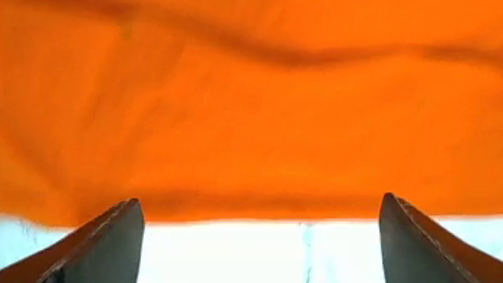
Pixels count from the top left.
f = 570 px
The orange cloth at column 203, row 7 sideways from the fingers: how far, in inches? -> Left: 0.9 inches
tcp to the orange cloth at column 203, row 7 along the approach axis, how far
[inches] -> Approximately 4.5 inches
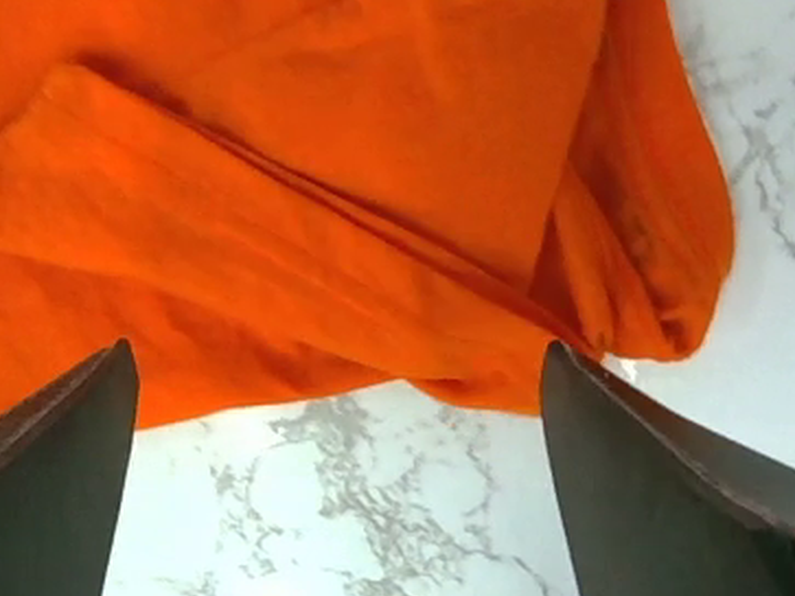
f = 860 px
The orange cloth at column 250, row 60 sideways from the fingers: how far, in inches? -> Left: 0.9 inches
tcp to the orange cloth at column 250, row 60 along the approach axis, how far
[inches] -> Approximately 4.3 inches
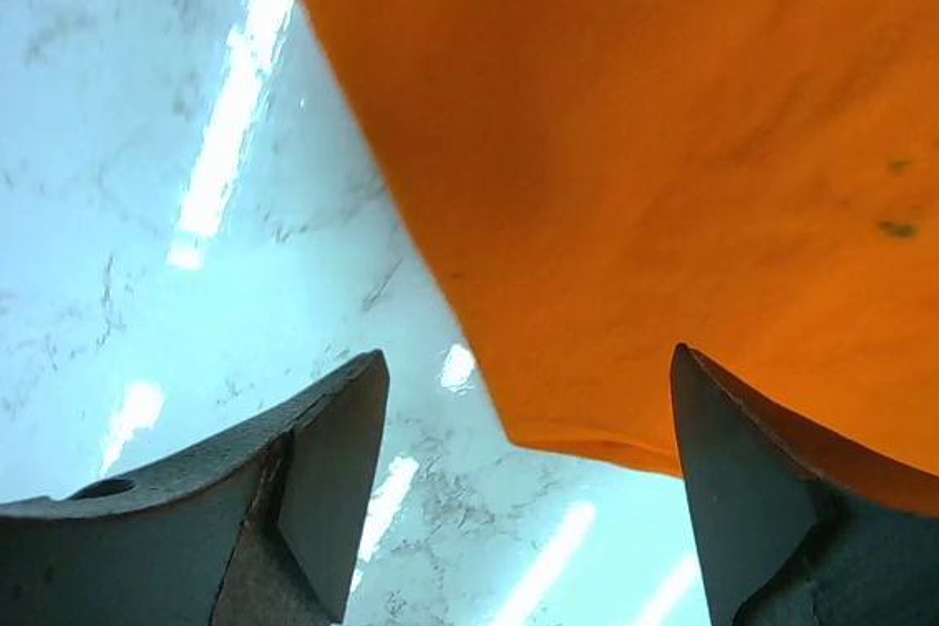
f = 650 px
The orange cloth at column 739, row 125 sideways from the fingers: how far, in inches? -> Right: 2.4 inches
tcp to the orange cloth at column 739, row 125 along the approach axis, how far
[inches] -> Approximately 2.9 inches
